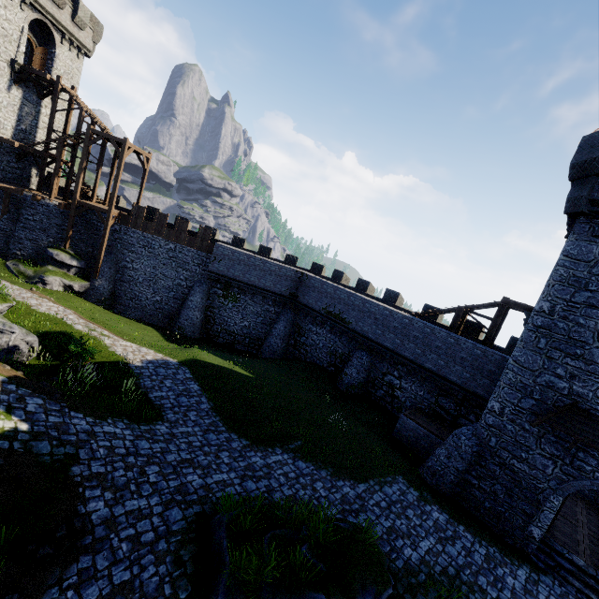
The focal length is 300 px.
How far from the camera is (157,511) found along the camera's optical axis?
8.35 meters

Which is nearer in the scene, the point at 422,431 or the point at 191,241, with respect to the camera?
the point at 422,431

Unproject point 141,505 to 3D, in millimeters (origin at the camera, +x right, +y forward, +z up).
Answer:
(-4377, 8312, -5728)

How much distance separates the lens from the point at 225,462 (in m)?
11.1

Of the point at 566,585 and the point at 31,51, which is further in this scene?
the point at 31,51

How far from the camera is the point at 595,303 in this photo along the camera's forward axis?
11898mm

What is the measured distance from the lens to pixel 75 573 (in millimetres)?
6621

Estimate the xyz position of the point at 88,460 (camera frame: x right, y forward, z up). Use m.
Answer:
(-6.06, 8.59, -4.61)

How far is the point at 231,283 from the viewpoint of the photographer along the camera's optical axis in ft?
90.0

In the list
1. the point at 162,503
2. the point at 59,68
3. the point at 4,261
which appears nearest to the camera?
the point at 162,503

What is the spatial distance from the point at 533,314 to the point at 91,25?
43.5 meters

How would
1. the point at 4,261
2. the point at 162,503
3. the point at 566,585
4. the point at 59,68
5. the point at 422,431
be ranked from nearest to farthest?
the point at 162,503
the point at 566,585
the point at 422,431
the point at 4,261
the point at 59,68

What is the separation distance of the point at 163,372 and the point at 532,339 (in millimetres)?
17766

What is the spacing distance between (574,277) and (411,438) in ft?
37.1

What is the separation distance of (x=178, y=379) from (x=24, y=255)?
20.6 meters

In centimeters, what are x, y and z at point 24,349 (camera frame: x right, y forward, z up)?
(-1075, 1172, -196)

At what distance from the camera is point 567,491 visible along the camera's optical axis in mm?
11844

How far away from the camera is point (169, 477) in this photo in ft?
31.1

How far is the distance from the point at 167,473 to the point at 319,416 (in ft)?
30.2

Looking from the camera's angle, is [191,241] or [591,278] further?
[191,241]

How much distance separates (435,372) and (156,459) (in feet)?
51.4

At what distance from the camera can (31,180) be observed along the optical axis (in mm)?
28188

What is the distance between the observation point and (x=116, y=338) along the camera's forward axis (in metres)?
18.1
